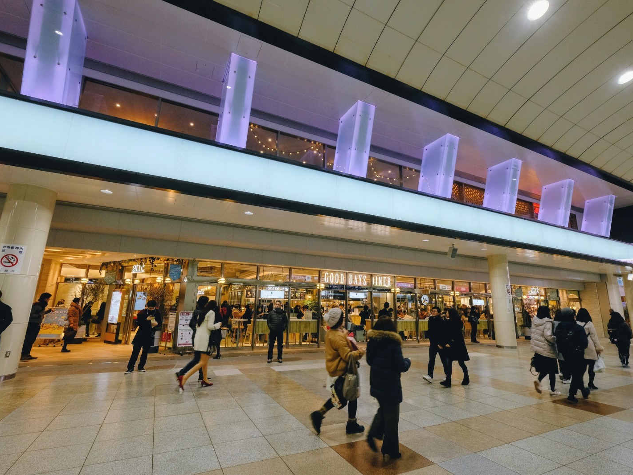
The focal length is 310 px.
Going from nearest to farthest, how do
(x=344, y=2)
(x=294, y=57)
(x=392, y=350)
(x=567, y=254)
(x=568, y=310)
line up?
(x=392, y=350) < (x=568, y=310) < (x=344, y=2) < (x=294, y=57) < (x=567, y=254)

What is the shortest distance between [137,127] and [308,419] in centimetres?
673

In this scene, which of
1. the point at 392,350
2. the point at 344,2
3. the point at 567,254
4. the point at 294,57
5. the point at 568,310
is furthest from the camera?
the point at 567,254

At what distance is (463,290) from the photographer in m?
16.8

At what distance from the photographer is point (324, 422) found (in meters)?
4.54

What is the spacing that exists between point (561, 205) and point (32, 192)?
1885cm

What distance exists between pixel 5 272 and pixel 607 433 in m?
10.9

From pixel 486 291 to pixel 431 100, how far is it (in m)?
12.7

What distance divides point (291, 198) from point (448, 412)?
5676mm

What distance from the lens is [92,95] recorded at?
8.26m

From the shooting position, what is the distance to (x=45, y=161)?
238 inches

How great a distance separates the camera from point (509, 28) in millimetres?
7312

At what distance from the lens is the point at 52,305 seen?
14.3 metres

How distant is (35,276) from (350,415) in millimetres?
7420

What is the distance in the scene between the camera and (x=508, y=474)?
307cm

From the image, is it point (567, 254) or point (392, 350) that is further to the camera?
point (567, 254)

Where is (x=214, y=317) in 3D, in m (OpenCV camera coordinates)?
(-2.07, 1.64, 6.32)

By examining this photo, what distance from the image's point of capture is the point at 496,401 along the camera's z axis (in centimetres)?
555

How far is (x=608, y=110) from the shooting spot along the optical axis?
9.74m

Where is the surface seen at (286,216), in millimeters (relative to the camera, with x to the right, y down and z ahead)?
(-870, -607, 8982)

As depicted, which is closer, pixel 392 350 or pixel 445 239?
pixel 392 350

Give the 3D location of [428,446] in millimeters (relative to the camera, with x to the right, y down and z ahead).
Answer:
(1388, 2575, 3725)

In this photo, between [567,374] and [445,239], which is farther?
[445,239]
